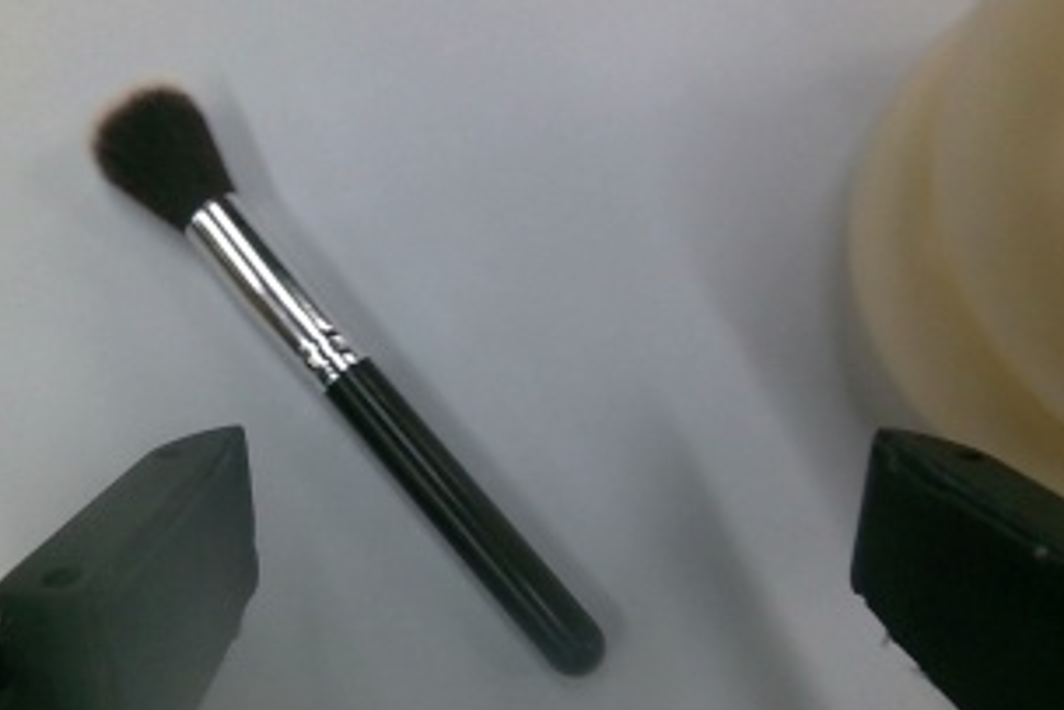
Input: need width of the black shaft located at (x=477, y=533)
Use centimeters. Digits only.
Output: 1.1
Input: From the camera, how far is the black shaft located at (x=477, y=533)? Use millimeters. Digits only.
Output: 147
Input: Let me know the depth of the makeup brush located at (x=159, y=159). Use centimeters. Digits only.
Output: 15.6
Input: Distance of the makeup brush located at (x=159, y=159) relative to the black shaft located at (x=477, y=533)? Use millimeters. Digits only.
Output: 101
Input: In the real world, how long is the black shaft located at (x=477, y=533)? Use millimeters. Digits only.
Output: 74
